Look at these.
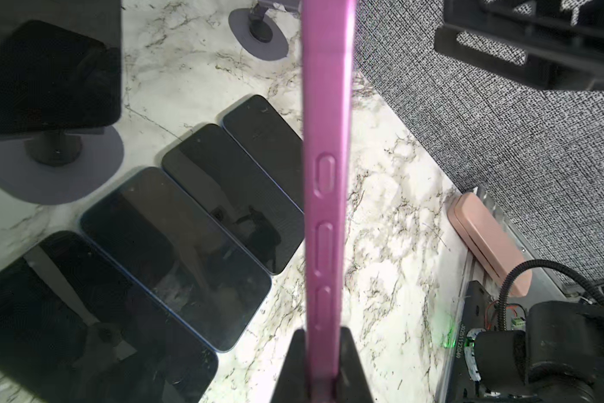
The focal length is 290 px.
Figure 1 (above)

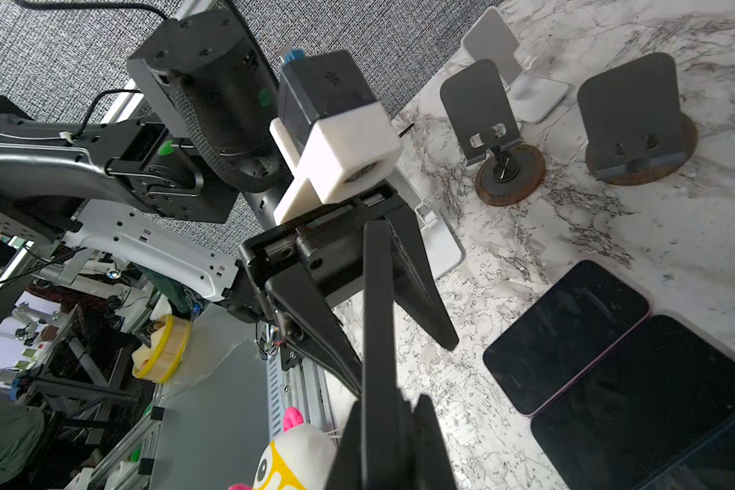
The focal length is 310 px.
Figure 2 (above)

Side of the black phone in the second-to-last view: left.
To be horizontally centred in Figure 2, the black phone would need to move left.
